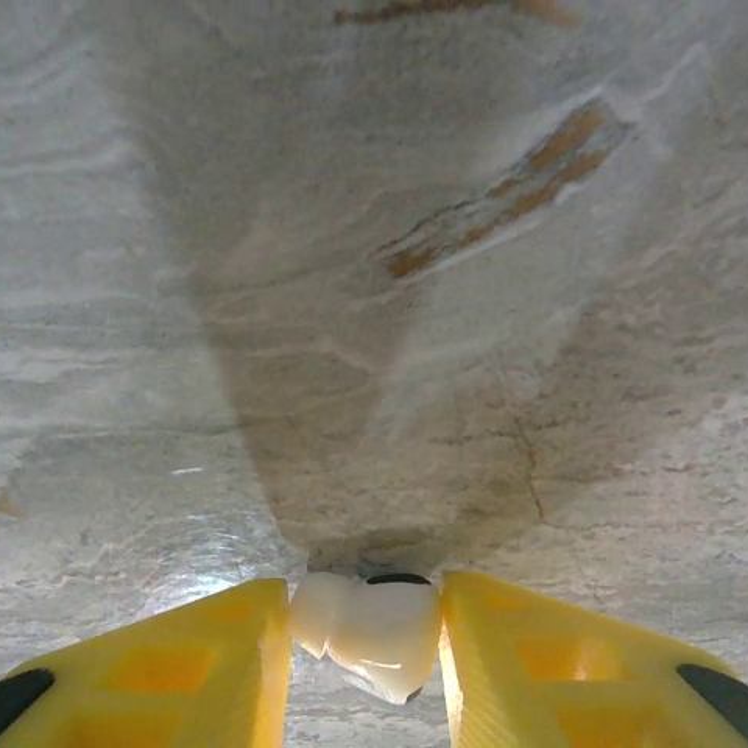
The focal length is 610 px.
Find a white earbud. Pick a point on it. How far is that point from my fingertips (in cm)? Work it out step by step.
Where the fingertips would meet: pixel (366, 604), depth ≈ 9.4 cm
White earbud: pixel (376, 624), depth ≈ 8.7 cm
Ahead = object depth − fingertip depth = 8.7 − 9.4 = -0.7 cm
Right of the fingertips ≈ 0.1 cm
Down from the fingertips ≈ 0.0 cm
Total distance = √(ahead² + right² + down²) = √((-0.7)² + 0.1² + 0.0²) = 0.7 cm
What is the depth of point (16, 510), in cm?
8.6
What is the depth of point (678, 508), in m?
0.08
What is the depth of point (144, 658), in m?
0.07
